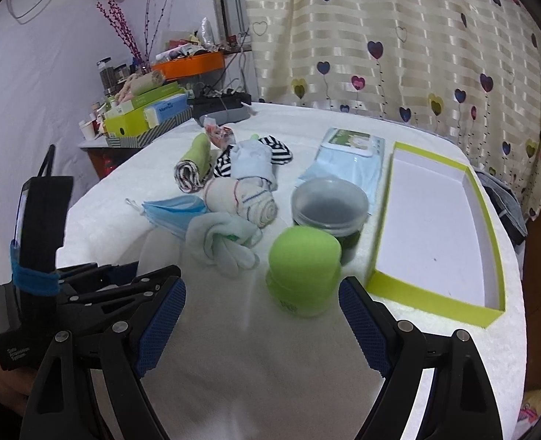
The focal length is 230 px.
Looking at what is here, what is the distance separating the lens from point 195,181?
305mm

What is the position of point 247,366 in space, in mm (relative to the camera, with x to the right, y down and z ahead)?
(-16, 112, 147)

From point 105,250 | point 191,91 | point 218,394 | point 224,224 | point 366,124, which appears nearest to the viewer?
point 218,394

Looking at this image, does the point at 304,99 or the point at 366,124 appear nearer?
the point at 366,124

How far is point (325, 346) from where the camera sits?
0.155 m

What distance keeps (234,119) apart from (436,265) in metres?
0.530

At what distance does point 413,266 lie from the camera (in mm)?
195

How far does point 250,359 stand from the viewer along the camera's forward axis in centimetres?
15.2

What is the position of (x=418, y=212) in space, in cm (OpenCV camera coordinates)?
(19.4, -1.0, 25.0)

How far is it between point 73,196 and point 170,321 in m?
1.272

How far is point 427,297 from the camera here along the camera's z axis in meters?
0.147

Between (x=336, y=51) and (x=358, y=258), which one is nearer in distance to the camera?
(x=358, y=258)

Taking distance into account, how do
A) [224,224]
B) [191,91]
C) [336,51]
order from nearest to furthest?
[224,224]
[336,51]
[191,91]

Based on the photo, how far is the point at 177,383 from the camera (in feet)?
0.439

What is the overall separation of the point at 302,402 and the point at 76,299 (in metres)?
0.166

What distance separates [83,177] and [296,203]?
1.243m

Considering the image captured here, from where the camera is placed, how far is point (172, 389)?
0.130 meters

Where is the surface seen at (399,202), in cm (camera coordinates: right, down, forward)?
(17.2, -2.3, 26.7)

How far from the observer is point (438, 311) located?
0.151m

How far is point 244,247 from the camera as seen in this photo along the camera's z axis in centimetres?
20.3

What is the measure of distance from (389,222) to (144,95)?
0.724 meters

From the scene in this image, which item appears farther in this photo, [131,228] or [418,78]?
[418,78]

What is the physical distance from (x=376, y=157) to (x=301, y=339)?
0.206 m
